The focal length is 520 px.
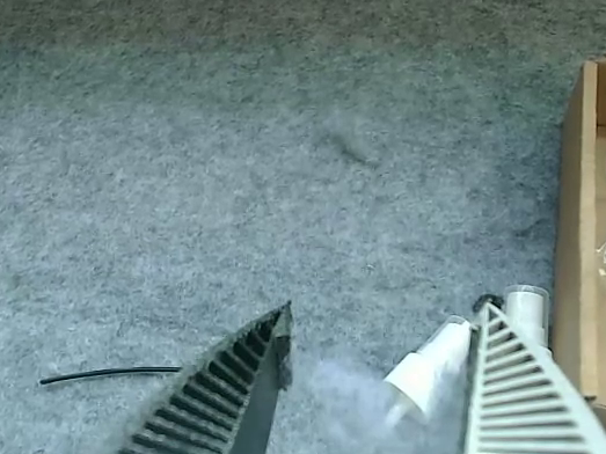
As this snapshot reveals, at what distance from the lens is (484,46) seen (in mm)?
300

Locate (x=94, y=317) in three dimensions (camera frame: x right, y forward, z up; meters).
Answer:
(-0.099, 0.249, -0.043)

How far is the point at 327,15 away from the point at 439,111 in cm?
10.2

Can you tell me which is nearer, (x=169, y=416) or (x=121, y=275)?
(x=169, y=416)

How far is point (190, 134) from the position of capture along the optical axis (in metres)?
0.297

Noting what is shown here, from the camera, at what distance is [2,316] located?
0.256 metres

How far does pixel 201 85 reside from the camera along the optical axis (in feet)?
1.034

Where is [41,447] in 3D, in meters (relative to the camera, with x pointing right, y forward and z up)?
(-0.112, 0.222, -0.095)

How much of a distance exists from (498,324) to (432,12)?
0.256 m

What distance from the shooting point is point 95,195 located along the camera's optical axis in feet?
0.937

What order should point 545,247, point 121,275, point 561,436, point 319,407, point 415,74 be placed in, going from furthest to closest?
1. point 415,74
2. point 121,275
3. point 545,247
4. point 319,407
5. point 561,436

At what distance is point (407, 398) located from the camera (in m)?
0.197

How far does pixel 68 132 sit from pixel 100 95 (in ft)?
0.100

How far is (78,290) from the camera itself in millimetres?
258

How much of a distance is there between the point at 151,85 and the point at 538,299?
0.806 ft

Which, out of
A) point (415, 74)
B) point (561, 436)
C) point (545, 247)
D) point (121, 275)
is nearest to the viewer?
point (561, 436)

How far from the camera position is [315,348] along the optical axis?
227 millimetres

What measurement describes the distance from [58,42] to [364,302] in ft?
0.889

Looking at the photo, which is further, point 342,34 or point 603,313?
point 342,34

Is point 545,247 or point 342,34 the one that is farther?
point 342,34

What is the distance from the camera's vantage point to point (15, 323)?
0.832 ft

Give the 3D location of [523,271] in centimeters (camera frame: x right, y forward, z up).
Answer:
(9.8, 23.2, -2.0)

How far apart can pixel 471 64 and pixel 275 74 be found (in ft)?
0.364
